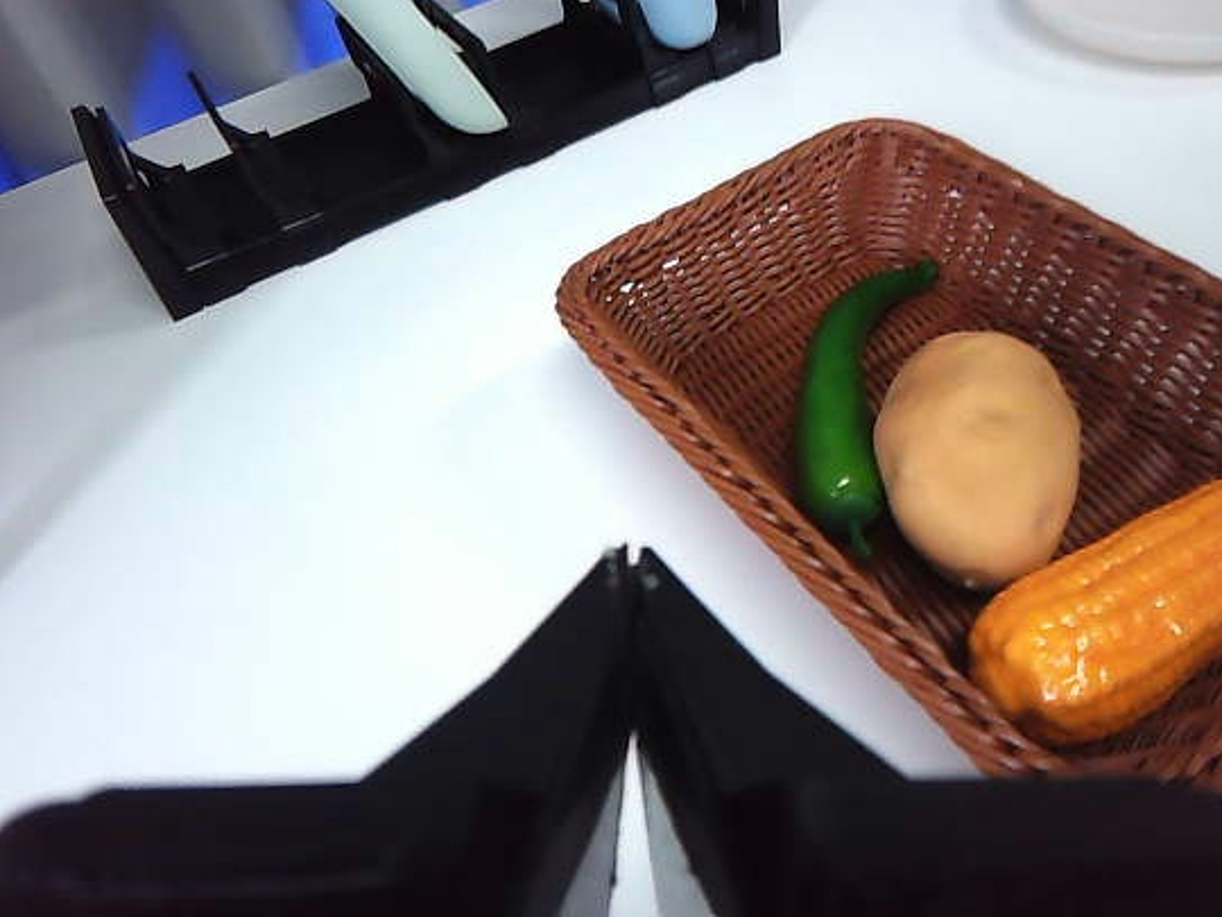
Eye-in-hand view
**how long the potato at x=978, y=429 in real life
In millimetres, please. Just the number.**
95

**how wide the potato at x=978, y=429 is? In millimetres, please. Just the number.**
63

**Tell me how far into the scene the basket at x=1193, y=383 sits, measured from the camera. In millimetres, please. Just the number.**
384

